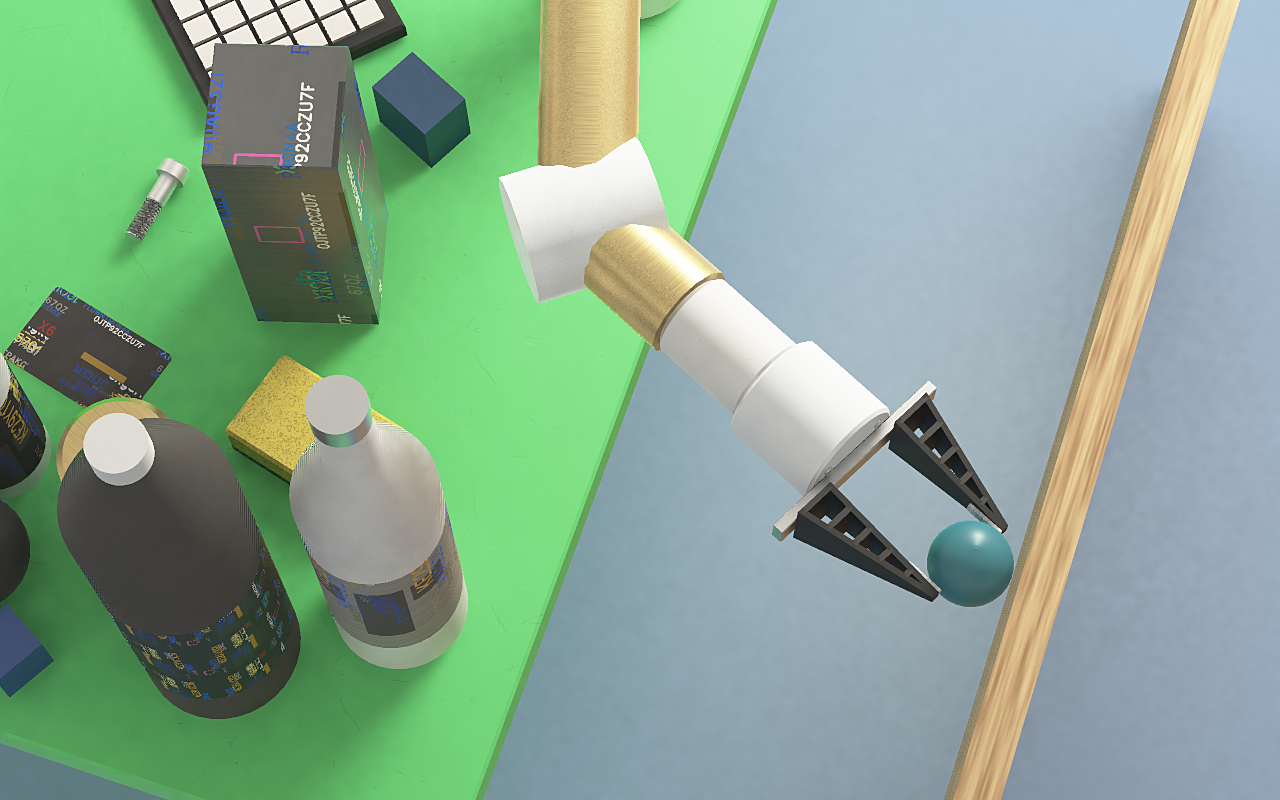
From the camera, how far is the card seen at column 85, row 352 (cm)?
About 165 cm
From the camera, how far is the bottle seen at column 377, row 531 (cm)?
About 139 cm
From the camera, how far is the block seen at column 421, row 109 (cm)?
About 165 cm
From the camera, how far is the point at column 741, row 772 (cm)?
About 220 cm
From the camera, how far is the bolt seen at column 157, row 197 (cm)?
About 167 cm
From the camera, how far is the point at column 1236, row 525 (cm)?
About 226 cm
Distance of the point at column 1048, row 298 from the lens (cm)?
About 234 cm
